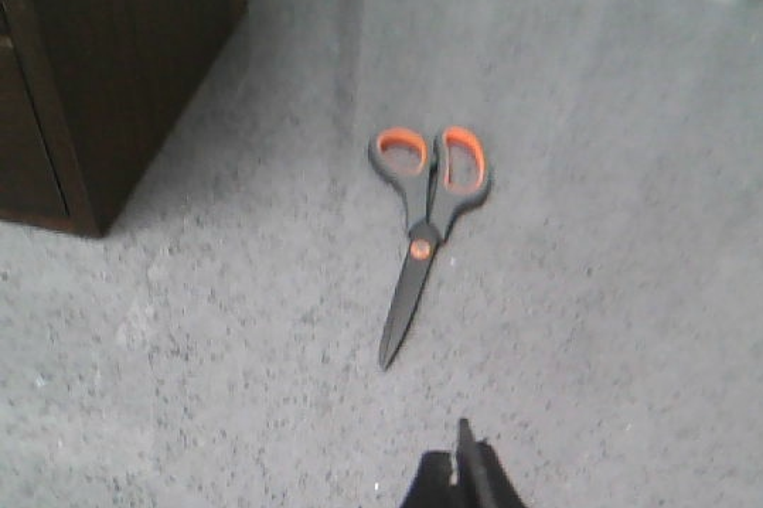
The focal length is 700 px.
Query: How much more forward travel do the fingers need to be level with the scissors @ (435, 200) (centimetres)? Round it.
Result: approx. 32 cm
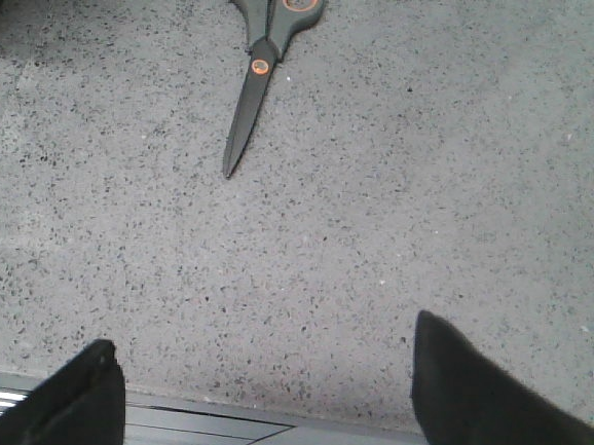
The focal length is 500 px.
Query: How much more forward travel do the fingers need to be level with the scissors @ (275, 21) (centimetres)? Round it.
Result: approx. 27 cm
